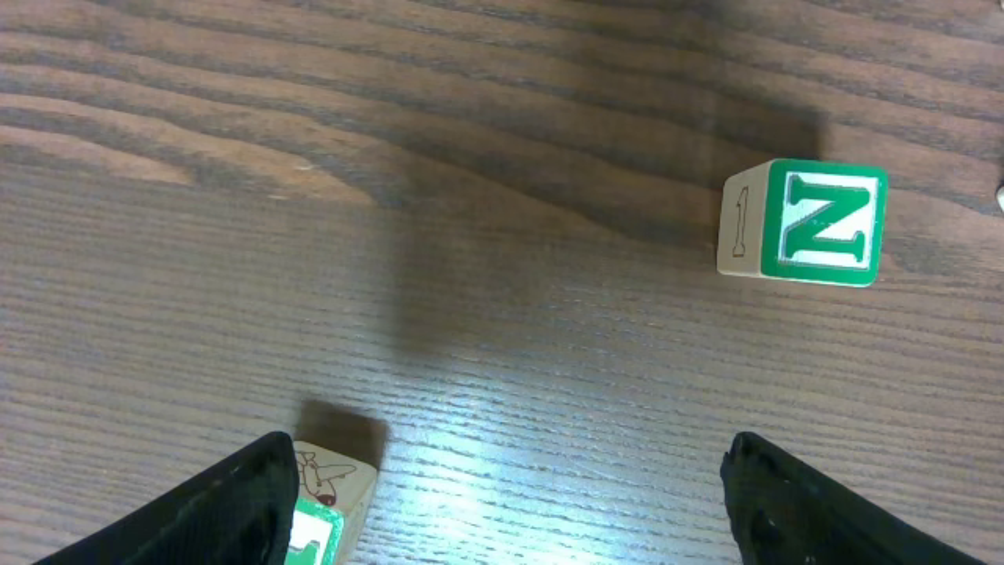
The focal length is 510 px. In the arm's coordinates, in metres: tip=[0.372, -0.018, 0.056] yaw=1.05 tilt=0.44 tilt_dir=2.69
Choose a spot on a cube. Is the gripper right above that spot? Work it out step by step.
Cube: at (803, 206)
Where the gripper would land: (509, 387)
Error right in the image ≈ 0.073 m
Error up in the image ≈ 0.052 m
Image right, in the arm's axes = (cos(yaw), sin(yaw)) = (cos(1.05), sin(1.05)) = (0.498, 0.867)
Image up, in the arm's axes = (-sin(yaw), cos(yaw)) = (-0.867, 0.498)
Move = error right · image right + error up · image up = 0.073 · (0.498, 0.867) + 0.052 · (-0.867, 0.498) = (-0.009, 0.089) m
Target = tip + move = (0.372, -0.018) + (-0.009, 0.089) = (0.363, 0.071) m
Length of the move = √((-0.009)² + 0.089²) = 0.089 m
Lined up (within 0.02 m)? 0.089 ≥ 0.02, so no
